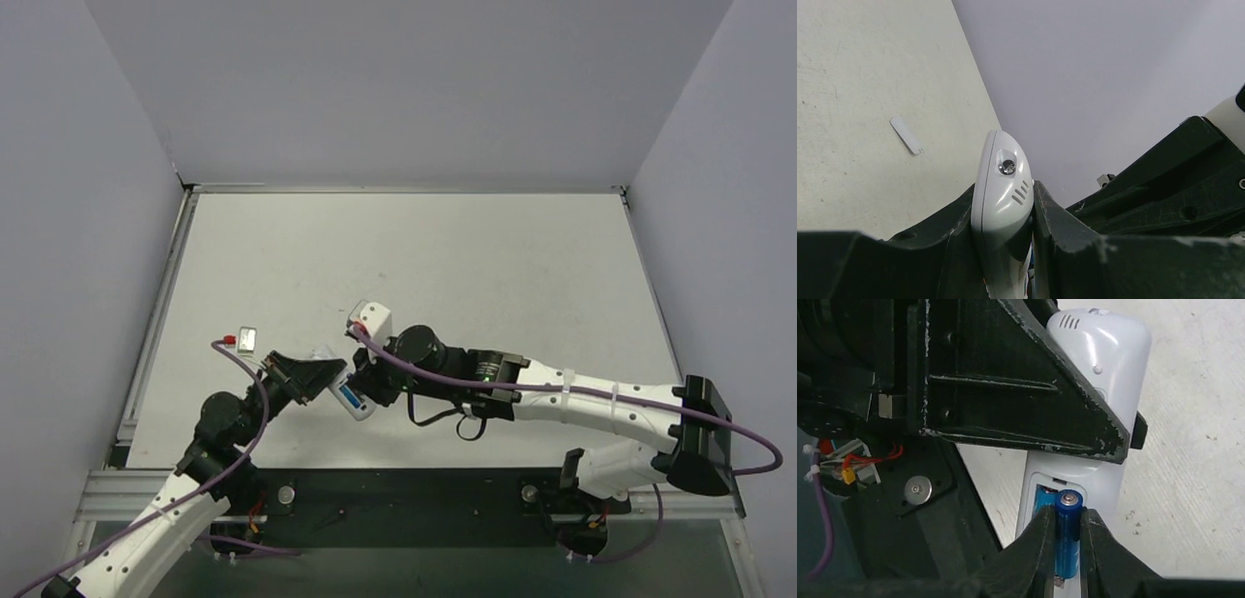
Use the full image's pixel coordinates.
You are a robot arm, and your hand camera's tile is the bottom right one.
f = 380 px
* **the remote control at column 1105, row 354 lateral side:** right
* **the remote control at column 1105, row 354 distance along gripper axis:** 45 mm
